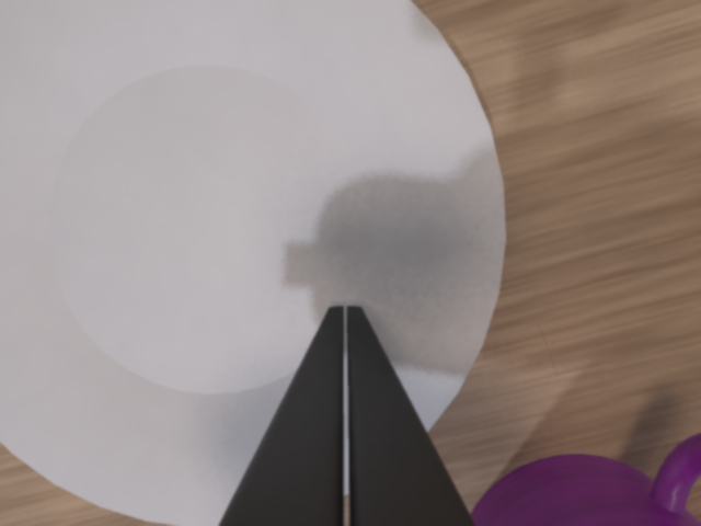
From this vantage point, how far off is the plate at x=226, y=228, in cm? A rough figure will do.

18 centimeters.

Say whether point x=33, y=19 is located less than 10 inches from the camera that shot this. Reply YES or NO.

YES.

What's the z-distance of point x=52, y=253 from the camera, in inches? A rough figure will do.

7 inches.

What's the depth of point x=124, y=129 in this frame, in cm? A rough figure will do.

18 centimeters.

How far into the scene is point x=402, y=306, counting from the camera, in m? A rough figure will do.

0.17 meters.

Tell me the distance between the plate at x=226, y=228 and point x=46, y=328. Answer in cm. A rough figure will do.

8 centimeters.

